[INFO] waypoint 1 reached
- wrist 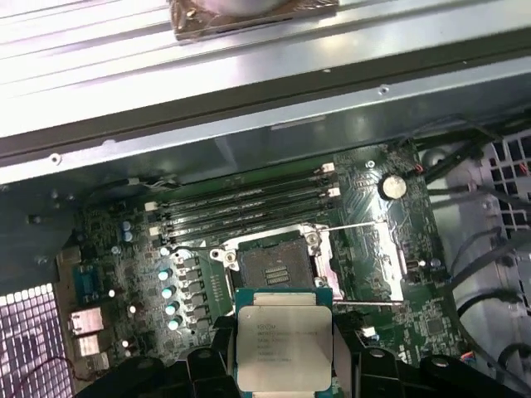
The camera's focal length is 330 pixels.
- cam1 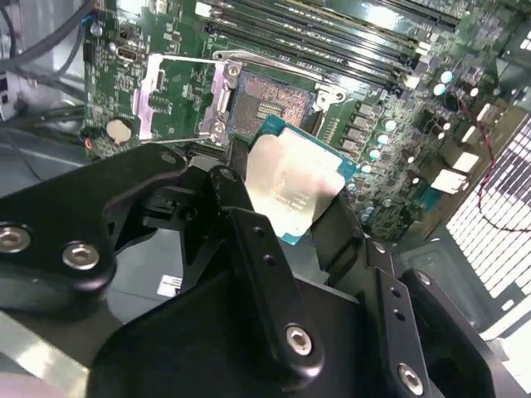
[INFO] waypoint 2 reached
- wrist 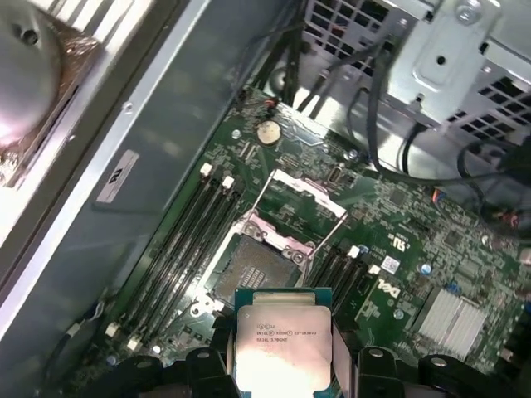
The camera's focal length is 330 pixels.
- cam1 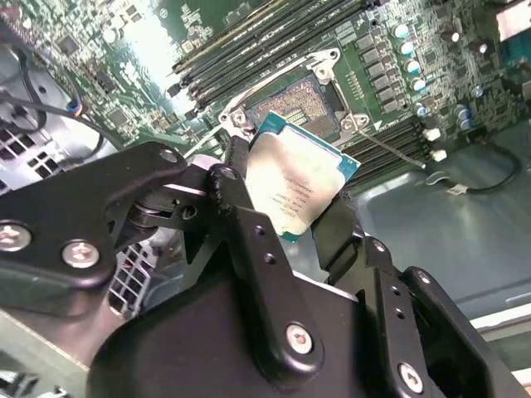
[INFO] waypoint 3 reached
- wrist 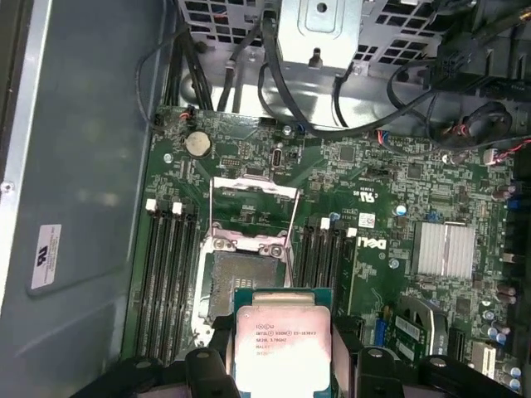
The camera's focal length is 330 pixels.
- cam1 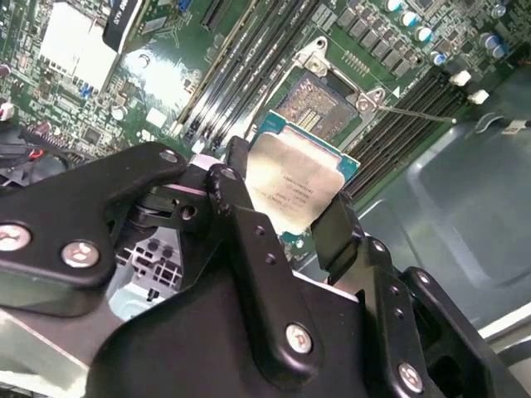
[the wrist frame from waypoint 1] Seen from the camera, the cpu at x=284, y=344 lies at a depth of six inches.
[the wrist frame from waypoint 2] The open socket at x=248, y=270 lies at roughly eleven inches from the camera.
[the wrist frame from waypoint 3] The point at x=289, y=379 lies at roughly six inches from the camera.
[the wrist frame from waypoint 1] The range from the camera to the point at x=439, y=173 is twelve inches.
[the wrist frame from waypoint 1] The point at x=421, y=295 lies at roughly eleven inches from the camera.
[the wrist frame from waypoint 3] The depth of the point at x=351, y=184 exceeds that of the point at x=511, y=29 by three inches.
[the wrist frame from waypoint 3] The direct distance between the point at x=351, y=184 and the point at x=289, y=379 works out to seven inches.
